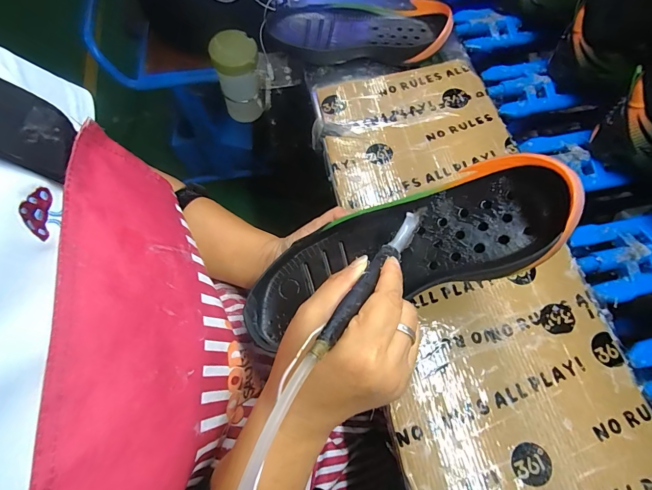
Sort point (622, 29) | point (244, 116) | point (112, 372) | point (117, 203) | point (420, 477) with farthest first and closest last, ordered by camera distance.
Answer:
point (244, 116), point (622, 29), point (420, 477), point (117, 203), point (112, 372)

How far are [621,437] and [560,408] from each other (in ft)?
0.173

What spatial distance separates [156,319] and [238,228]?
16.9cm

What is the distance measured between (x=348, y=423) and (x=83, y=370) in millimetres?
413

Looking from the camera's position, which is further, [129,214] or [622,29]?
[622,29]

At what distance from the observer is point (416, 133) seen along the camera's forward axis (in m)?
0.465

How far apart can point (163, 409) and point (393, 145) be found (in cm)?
38.7

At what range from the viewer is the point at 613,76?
18.97 inches

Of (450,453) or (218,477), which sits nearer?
(218,477)

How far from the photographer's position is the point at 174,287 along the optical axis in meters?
0.232

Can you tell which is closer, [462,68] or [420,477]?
[420,477]

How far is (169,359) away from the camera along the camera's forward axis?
213 millimetres

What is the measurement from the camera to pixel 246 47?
1.822 ft

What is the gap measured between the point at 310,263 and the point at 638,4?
0.535m

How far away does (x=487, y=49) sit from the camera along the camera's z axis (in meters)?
0.584

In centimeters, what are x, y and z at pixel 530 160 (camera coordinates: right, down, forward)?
(14.1, -5.8, 24.3)

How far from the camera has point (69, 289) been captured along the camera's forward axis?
7.04 inches

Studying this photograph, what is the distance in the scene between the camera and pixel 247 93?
0.604 metres

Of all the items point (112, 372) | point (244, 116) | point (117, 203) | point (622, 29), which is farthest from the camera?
point (244, 116)

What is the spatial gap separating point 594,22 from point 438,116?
26.3 cm

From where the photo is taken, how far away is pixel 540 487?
1.001 ft

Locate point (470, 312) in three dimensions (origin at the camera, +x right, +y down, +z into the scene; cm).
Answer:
(15.1, 7.0, 36.8)

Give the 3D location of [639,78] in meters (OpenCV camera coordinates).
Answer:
(0.357, -0.189, 0.401)
